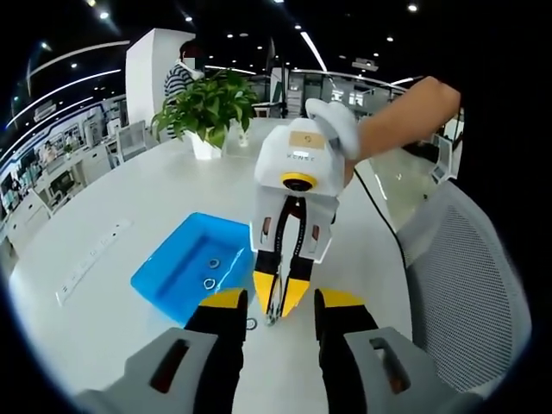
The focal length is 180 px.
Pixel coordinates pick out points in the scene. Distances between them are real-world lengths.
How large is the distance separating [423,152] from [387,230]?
5.451 metres

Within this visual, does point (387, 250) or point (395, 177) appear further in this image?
point (395, 177)

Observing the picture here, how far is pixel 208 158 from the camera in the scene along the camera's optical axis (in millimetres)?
646

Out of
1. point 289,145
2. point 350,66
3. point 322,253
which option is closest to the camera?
point 289,145

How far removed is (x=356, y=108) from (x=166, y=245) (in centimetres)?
627.9

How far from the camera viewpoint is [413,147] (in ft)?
12.979

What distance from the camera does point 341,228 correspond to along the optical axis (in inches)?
13.58

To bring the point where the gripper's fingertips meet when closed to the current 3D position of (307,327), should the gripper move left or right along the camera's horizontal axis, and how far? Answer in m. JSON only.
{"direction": "right", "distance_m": 0.030}

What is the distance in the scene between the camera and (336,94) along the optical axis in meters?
4.876

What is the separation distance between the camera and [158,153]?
78.2 centimetres

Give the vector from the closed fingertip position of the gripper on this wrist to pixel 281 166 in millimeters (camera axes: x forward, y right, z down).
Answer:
(8, -3, -87)

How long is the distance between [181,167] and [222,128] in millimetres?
215

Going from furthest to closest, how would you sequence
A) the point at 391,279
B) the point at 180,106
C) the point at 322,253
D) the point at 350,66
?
the point at 350,66 → the point at 180,106 → the point at 391,279 → the point at 322,253

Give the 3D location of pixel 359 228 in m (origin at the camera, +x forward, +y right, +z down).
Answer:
(0.347, 0.161, 0.041)

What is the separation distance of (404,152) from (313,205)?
555.8cm

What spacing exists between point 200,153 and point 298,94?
5.824 m

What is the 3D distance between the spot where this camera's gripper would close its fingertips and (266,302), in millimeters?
62

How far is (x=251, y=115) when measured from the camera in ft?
1.925

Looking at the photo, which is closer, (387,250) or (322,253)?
(322,253)

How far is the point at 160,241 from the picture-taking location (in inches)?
11.54

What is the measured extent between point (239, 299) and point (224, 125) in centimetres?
56.9

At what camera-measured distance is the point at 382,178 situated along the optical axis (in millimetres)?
2532

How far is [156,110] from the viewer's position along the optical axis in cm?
212.2

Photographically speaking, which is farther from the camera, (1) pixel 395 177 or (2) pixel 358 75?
(2) pixel 358 75

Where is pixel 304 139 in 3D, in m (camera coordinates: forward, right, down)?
(0.121, 0.017, -0.048)

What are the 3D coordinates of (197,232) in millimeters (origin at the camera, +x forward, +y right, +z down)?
(293, -144, 43)

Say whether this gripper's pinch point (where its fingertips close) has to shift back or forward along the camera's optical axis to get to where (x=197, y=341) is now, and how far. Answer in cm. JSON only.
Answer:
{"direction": "back", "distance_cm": 6.5}
